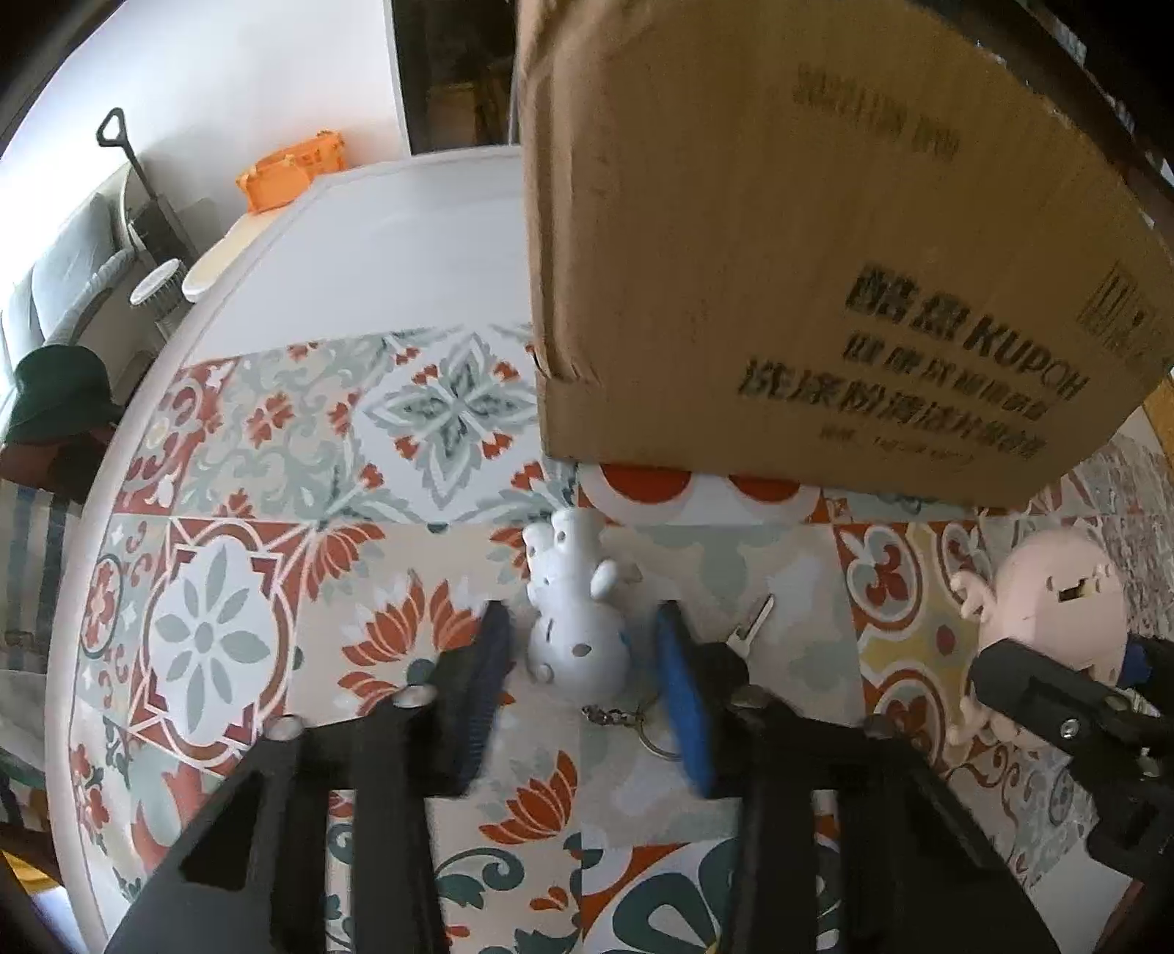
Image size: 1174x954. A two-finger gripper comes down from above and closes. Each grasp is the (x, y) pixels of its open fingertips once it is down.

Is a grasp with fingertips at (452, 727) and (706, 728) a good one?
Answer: No

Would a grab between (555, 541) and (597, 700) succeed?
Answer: No

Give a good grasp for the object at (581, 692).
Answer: [[489, 622], [659, 611]]

